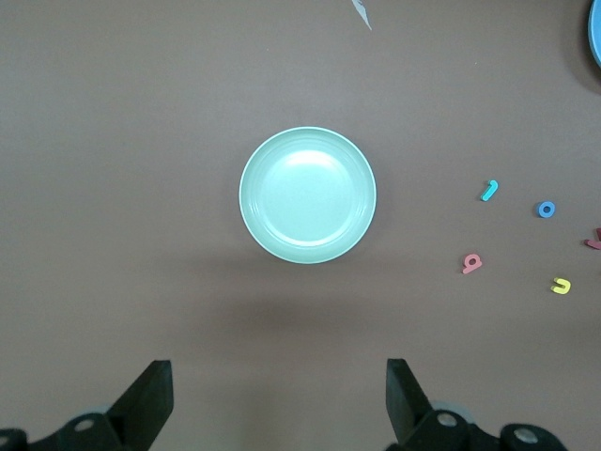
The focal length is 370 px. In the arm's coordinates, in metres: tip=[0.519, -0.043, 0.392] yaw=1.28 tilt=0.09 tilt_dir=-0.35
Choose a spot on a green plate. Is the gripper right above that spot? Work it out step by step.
Green plate: at (307, 183)
Going straight down, the gripper lands at: (298, 224)
Error right in the picture ≈ 0.015 m
Error up in the picture ≈ 0.061 m
Picture right, in the arm's axes = (cos(yaw), sin(yaw)) = (cos(1.28), sin(1.28)) = (0.287, 0.958)
Picture up, in the arm's axes = (-sin(yaw), cos(yaw)) = (-0.958, 0.287)
Move = error right * picture right + error up * picture up = 0.015 * (0.287, 0.958) + 0.061 * (-0.958, 0.287) = (-0.054, 0.032) m
New position = tip + move = (0.519, -0.043) + (-0.054, 0.032) = (0.465, -0.011) m
Distance to move = sqrt((-0.054)^2 + 0.032^2) = 0.063 m
Lined up (within 0.02 m)? 0.063 >= 0.02, so no
